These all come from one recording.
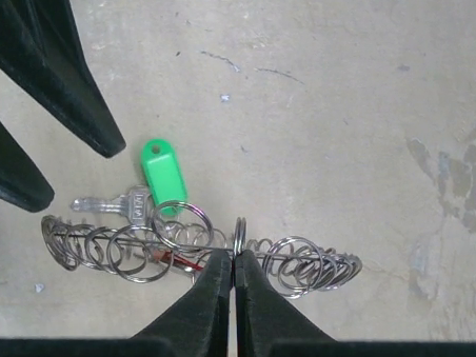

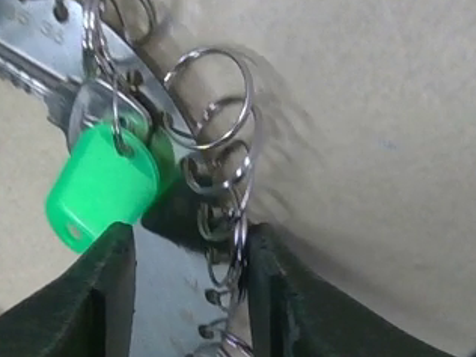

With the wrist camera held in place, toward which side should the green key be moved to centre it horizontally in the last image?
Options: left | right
right

